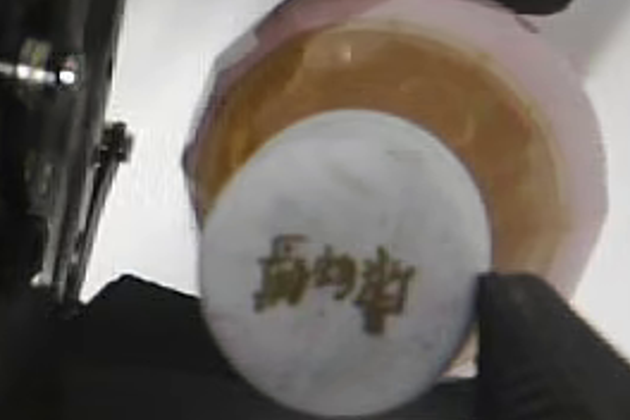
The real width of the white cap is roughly 3.2 cm.
